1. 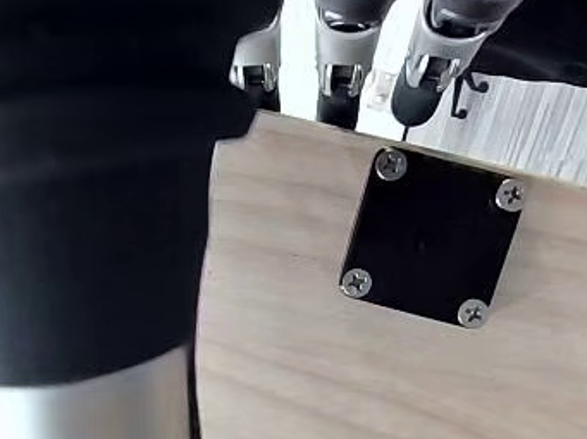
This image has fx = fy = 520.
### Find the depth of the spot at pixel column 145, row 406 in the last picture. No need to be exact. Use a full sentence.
From where the picture was taken, the spot at pixel column 145, row 406 in the last picture is about 0.07 m away.

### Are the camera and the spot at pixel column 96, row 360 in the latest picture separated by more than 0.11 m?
No

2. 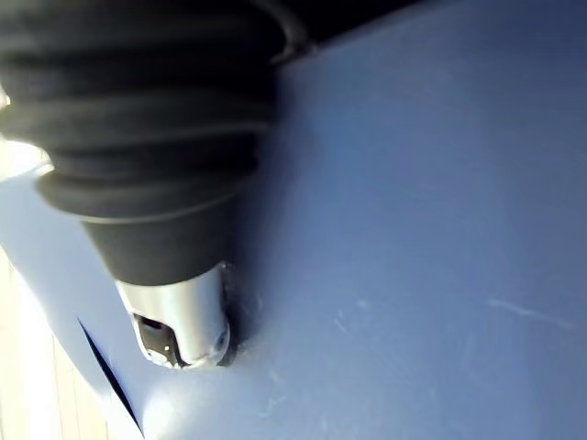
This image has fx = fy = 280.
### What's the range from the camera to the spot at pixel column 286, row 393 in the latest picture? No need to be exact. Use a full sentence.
The z-distance from the camera to the spot at pixel column 286, row 393 in the latest picture is 0.11 m.

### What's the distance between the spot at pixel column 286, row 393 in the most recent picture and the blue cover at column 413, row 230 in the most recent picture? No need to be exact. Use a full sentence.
The real-world distance between the spot at pixel column 286, row 393 in the most recent picture and the blue cover at column 413, row 230 in the most recent picture is approximately 0.09 m.

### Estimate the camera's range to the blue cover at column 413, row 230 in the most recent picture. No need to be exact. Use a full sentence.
The camera is separated from the blue cover at column 413, row 230 in the most recent picture by 0.06 m.

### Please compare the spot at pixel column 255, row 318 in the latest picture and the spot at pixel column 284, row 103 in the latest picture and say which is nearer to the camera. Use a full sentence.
In the comparison between the spot at pixel column 255, row 318 in the latest picture and the spot at pixel column 284, row 103 in the latest picture, the closer to the camera is the spot at pixel column 284, row 103 in the latest picture.

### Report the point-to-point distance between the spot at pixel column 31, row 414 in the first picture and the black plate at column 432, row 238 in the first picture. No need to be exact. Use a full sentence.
distance from the spot at pixel column 31, row 414 in the first picture to the black plate at column 432, row 238 in the first picture is roughly 0.14 m

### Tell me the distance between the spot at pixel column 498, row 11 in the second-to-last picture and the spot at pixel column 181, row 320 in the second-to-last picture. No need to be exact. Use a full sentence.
A string stretched from the spot at pixel column 498, row 11 in the second-to-last picture to the spot at pixel column 181, row 320 in the second-to-last picture would measure 0.11 m.

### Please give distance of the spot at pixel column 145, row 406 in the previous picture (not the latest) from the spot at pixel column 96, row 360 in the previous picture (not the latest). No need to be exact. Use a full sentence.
Taking depth into account, the spot at pixel column 145, row 406 in the previous picture (not the latest) and the spot at pixel column 96, row 360 in the previous picture (not the latest) are 0.01 m apart.

